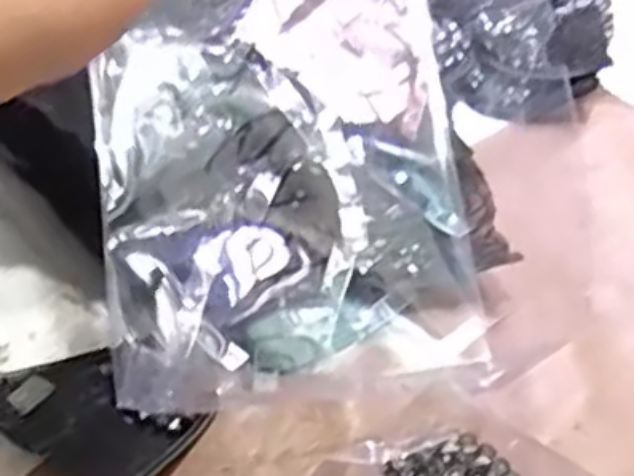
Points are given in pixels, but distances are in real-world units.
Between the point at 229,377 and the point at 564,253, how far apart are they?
208mm

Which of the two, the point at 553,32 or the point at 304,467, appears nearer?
the point at 304,467

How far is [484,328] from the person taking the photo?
461mm

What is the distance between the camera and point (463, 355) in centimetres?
45.0

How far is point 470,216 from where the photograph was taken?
0.486m

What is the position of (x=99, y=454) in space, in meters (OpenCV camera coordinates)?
(-0.101, 0.100, 0.413)

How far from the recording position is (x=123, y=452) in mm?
414

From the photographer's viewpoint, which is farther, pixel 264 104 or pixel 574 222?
pixel 574 222

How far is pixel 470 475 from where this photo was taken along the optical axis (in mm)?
352

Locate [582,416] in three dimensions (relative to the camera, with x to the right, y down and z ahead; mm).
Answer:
(130, 88, 446)

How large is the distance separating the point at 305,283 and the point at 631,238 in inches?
7.79

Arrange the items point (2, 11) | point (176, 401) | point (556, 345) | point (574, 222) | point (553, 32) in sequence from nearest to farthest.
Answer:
1. point (2, 11)
2. point (176, 401)
3. point (556, 345)
4. point (574, 222)
5. point (553, 32)

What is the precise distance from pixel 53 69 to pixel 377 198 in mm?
228

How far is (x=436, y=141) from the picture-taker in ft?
1.605

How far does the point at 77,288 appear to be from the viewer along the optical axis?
48.7 centimetres

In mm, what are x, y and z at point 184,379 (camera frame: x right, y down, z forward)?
(-58, 61, 392)

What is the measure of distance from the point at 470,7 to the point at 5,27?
1.348 feet

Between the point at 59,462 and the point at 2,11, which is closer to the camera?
the point at 2,11

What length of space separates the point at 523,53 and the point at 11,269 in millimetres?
339

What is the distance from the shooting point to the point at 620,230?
0.519 metres

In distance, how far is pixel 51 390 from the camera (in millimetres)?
436

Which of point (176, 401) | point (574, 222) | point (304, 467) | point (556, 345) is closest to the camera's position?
point (176, 401)

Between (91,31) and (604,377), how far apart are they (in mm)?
310
